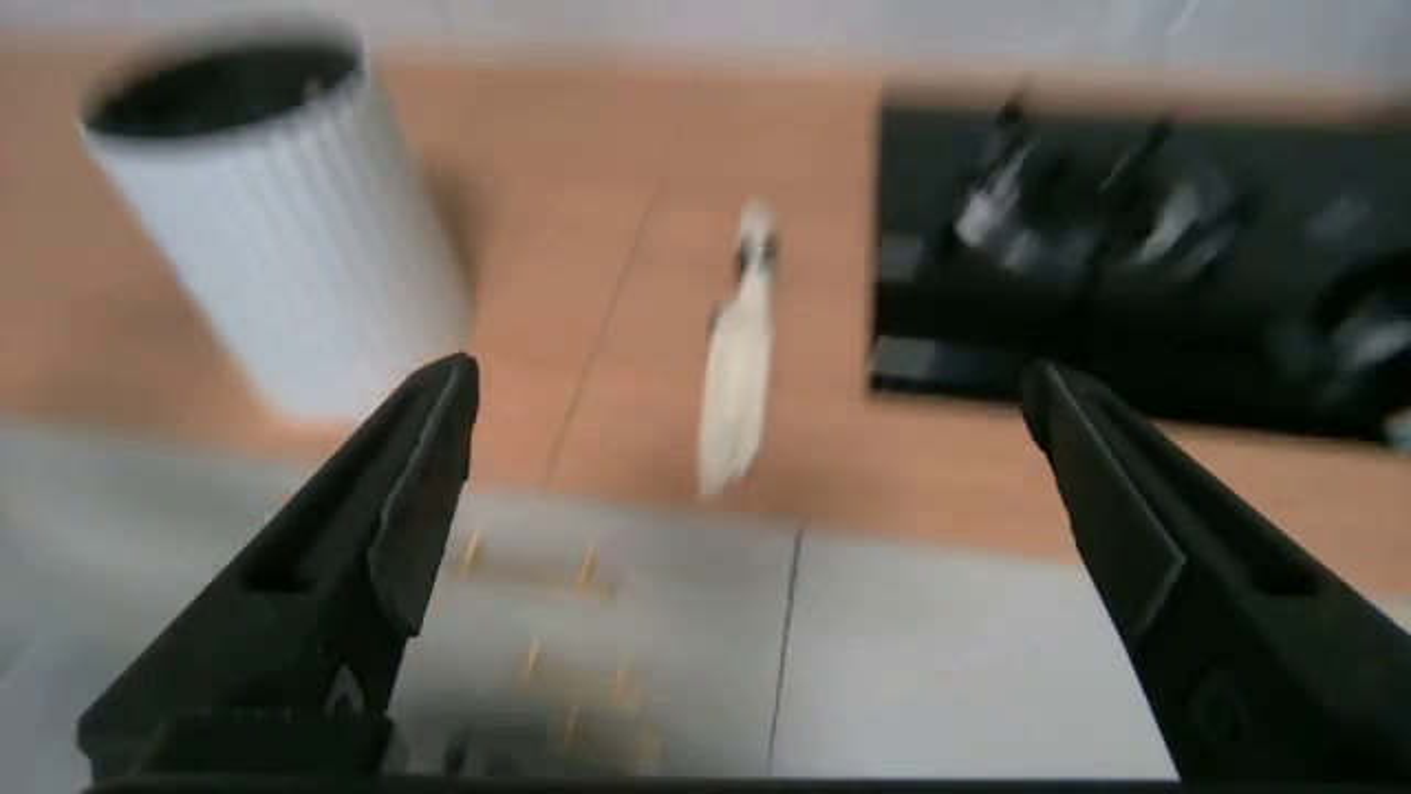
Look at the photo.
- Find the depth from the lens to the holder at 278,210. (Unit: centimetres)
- Approximately 34.7 cm.
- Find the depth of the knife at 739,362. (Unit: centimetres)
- Approximately 48.8 cm.
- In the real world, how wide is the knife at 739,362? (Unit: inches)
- About 1.7 in.
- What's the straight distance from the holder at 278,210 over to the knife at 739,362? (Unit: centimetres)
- Just about 27.8 cm.
